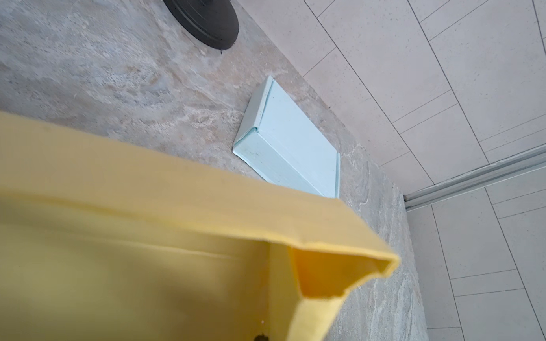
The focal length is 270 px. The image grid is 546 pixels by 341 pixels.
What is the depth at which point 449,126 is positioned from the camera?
610mm

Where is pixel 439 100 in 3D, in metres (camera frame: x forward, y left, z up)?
(0.574, -0.348, 0.133)

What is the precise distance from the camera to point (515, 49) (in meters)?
0.495

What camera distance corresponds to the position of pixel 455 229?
654 millimetres

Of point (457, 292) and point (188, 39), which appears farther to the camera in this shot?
point (457, 292)

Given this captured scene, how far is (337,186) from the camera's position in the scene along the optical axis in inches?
14.66

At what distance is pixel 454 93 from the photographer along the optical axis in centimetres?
56.0

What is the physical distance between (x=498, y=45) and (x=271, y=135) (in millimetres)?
472

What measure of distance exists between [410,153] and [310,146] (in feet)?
1.407

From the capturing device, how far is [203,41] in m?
0.349

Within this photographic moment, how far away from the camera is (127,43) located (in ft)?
0.870

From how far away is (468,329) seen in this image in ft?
1.724

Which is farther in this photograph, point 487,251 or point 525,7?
point 487,251

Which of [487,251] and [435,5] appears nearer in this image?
[435,5]

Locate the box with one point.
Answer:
(70,271)

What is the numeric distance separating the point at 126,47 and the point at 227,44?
14.4 centimetres

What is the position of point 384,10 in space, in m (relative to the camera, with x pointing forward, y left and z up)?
(0.480, -0.189, 0.250)

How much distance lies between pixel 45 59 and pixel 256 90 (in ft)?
0.719
